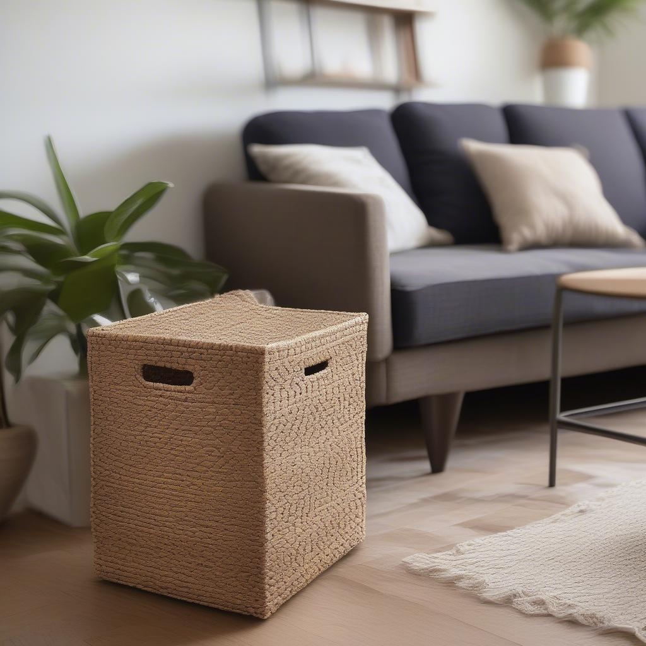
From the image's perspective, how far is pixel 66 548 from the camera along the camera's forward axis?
190 cm

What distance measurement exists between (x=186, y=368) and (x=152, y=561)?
35 centimetres

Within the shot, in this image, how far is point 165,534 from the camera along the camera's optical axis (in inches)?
63.0

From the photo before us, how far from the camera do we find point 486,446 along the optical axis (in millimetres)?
2566

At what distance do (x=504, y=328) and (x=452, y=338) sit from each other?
172mm

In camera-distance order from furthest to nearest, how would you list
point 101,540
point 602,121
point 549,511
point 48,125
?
point 602,121 → point 48,125 → point 549,511 → point 101,540

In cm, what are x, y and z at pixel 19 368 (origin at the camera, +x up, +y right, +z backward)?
(-10, -65, -201)

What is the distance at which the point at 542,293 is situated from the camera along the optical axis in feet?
7.99

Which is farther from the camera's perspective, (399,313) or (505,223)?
(505,223)

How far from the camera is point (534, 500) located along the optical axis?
209cm

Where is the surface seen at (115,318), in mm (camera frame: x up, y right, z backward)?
(9, -456, -2072)

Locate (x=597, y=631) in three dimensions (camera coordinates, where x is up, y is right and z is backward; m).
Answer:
(-0.49, 0.43, -1.48)

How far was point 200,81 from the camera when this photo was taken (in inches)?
108

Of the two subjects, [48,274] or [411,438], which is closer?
[48,274]

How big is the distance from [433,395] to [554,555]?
0.61 m

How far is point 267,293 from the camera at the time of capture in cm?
219

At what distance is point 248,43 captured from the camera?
9.45 ft

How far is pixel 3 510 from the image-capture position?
2.00 m

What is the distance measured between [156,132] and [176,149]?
0.26 feet

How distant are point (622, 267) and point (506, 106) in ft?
3.10

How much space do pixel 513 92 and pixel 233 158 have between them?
4.77 ft

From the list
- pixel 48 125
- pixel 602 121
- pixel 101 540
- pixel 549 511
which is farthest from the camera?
pixel 602 121
